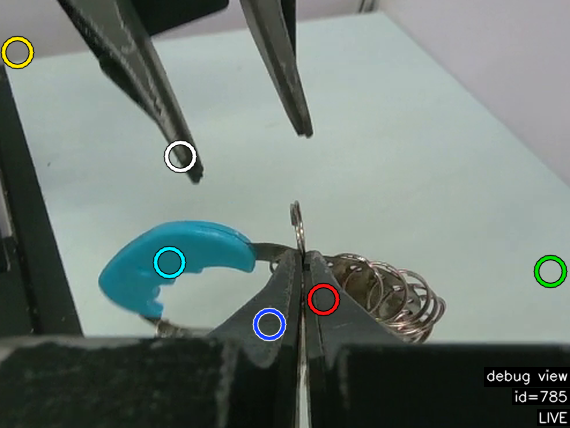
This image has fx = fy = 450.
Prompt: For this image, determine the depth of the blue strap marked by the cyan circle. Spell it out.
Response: One hundred seventy-nine millimetres

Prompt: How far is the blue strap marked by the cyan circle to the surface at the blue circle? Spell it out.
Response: One hundred three millimetres

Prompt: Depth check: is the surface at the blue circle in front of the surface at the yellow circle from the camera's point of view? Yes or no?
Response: Yes

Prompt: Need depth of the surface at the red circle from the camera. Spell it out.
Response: Ninety-nine millimetres

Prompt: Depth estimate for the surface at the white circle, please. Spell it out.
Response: One hundred fifty-one millimetres

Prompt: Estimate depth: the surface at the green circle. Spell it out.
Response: Five hundred seventy-one millimetres

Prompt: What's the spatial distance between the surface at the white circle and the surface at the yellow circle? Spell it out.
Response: Seven hundred fourteen millimetres

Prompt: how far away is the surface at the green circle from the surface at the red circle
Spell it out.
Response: Five hundred eighty-three millimetres

